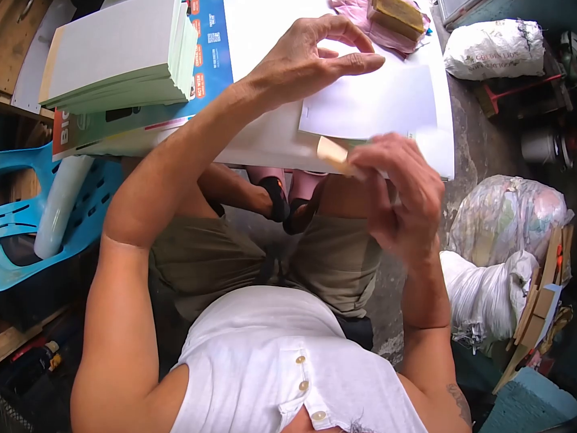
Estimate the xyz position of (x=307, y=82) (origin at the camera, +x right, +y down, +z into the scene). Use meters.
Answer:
(0.017, -0.109, 0.181)

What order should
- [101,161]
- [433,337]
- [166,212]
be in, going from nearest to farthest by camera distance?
[166,212] < [433,337] < [101,161]

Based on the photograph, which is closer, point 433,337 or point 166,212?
point 166,212

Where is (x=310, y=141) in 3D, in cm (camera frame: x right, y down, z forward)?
(2.7, -8.6, 27.8)

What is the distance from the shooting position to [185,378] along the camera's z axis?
0.627 feet

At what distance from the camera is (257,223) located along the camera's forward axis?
3.428 ft

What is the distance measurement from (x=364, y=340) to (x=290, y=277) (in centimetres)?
21.9

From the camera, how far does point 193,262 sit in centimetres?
43.5

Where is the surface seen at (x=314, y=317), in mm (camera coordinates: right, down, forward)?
(47, 174, 400)

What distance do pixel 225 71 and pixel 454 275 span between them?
137.5cm

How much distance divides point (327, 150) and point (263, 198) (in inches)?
16.70

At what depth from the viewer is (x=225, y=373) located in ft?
0.69

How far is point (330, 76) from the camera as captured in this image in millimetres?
174

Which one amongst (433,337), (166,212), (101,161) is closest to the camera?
(166,212)

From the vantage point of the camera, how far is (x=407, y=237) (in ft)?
0.64

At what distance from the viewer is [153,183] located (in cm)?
22.0

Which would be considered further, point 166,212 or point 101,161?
point 101,161

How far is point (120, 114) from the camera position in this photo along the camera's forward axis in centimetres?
24.1

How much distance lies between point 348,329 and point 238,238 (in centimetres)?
30.8

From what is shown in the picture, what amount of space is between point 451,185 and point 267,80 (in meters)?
1.44

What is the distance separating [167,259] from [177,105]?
0.29 metres

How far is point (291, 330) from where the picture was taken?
34.0 centimetres
